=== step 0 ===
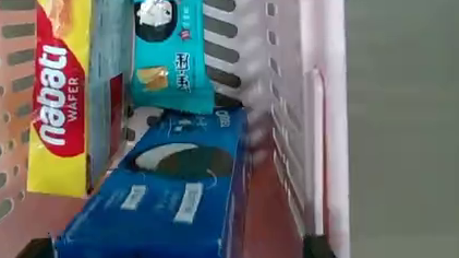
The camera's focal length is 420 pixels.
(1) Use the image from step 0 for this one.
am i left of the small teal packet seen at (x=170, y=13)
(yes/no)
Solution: No.
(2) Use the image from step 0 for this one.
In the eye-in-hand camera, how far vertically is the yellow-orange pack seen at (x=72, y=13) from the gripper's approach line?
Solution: A correction of 8.7 centimeters up.
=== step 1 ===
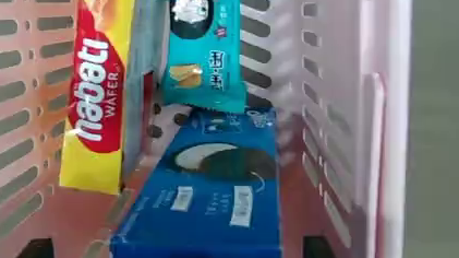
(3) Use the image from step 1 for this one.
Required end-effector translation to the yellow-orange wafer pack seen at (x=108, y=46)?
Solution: 4.1 centimeters left, 7.0 centimeters up and 6.4 centimeters forward to reach the yellow-orange wafer pack seen at (x=108, y=46).
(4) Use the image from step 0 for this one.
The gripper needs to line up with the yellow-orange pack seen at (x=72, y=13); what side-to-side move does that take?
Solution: 5.9 centimeters left, roughly.
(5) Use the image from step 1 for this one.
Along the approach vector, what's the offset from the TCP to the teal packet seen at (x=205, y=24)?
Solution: Approximately 12.0 centimeters.
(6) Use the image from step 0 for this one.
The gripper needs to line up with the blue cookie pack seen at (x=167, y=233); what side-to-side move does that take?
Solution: Approximately 0.5 centimeters left.
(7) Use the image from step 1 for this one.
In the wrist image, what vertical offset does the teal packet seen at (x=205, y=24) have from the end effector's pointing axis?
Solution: Should be 8.3 centimeters up.
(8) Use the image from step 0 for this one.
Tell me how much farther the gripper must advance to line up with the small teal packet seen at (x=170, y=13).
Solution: 12.3 centimeters forward.
